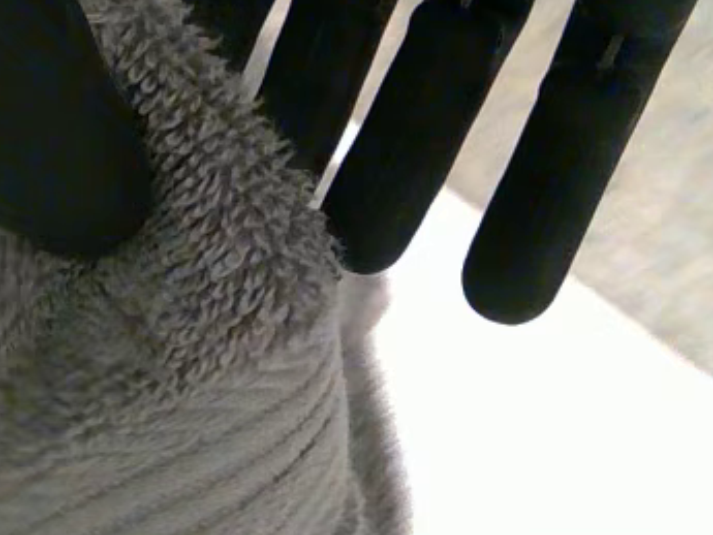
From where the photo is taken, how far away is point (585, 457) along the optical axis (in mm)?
342

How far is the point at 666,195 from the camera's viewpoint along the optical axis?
1.928 feet

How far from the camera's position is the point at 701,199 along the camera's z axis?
0.580 m

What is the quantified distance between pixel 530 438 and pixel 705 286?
1.024ft

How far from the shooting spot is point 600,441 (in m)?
0.368

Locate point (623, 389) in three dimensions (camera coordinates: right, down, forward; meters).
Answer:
(0.140, 0.065, 0.451)

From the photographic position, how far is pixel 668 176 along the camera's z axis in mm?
585

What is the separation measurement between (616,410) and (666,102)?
25.8 centimetres

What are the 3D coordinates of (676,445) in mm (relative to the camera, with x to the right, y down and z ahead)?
(158, 89, 424)

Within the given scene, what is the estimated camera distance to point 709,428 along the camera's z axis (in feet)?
1.584

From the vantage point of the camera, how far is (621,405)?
0.424m

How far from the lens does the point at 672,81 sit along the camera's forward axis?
57.5cm

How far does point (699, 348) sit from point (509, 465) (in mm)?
348

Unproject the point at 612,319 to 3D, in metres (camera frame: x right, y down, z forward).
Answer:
(0.171, 0.036, 0.574)

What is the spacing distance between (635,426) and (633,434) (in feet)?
0.049

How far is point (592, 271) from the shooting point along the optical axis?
2.012 ft
